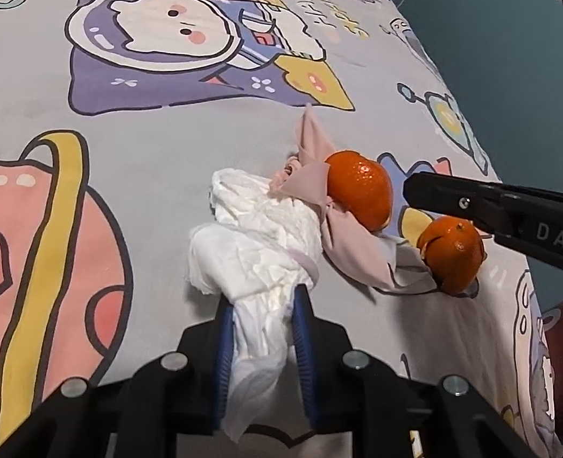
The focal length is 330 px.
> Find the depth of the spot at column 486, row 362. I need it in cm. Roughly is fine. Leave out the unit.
21
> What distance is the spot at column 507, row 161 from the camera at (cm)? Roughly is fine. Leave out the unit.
72
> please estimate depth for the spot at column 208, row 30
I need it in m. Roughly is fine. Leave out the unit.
0.26
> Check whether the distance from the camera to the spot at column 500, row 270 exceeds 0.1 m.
Yes
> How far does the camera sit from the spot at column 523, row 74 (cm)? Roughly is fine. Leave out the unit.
67
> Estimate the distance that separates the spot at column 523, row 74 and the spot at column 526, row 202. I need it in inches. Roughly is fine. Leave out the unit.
37
